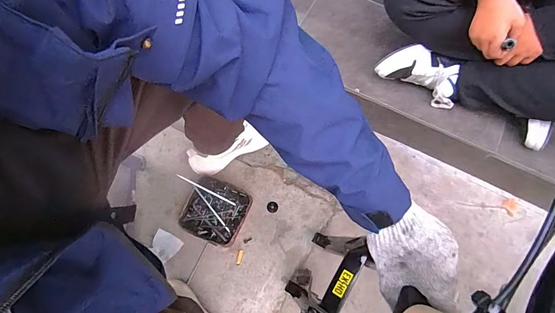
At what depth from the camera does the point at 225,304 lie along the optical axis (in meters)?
0.82

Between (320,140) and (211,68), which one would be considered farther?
(320,140)

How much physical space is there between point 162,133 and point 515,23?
2.891ft

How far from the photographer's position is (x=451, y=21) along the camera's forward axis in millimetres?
661

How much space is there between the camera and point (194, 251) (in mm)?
858

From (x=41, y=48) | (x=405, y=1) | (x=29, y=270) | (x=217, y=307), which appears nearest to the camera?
(x=41, y=48)

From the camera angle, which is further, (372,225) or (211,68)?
(372,225)

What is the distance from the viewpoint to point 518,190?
0.88m

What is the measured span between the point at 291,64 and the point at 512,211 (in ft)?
2.90

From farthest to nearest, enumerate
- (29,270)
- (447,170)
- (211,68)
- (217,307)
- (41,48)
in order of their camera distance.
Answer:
(447,170) → (217,307) → (211,68) → (29,270) → (41,48)

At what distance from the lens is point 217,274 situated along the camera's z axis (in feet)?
2.75

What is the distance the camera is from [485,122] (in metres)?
0.80

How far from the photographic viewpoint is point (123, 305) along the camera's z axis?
0.38 metres

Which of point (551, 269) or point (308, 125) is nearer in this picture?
point (551, 269)

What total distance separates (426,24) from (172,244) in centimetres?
80.7

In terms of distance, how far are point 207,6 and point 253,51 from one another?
53mm

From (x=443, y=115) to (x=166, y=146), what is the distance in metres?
0.77

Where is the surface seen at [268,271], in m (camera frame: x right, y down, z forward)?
(-0.023, 0.299, 0.840)

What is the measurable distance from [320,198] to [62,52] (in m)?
0.77

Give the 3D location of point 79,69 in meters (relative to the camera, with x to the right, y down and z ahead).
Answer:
(-0.120, -0.052, 0.194)

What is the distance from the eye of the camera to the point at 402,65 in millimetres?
766

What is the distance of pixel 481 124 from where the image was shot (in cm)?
79.6

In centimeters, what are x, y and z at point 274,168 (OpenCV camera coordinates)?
(-1.0, 3.3, 92.4)
